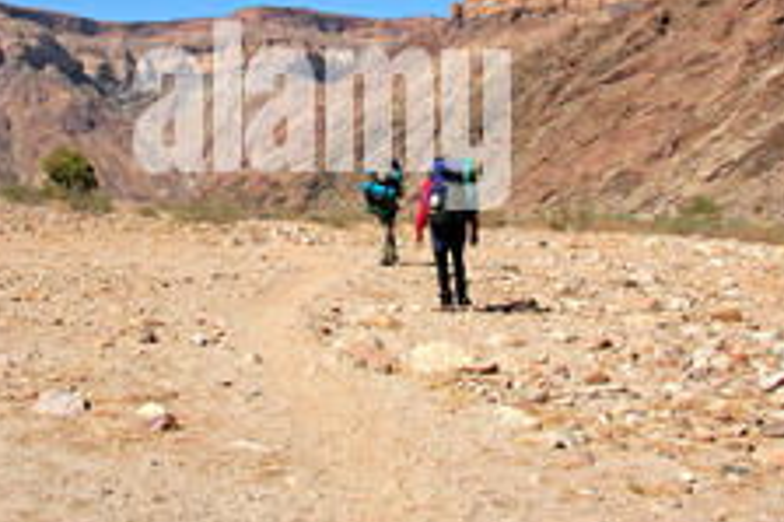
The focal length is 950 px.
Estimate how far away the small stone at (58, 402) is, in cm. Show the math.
Edges: (33, 404), (90, 404)
True span ≈ 36.1 cm
Apparent span = 90 - 33 = 57 px
Depth = focal length · true span / apparent span = 950 · 36.1 / 57 = 601.7 cm
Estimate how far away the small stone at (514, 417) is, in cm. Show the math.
Edges: (493, 411), (538, 426)
True span ≈ 30.2 cm
Apparent span = √((538 - 493)² + (426 - 411)²) = 47 px
Depth = focal length · true span / apparent span = 950 · 30.2 / 47 = 610.4 cm
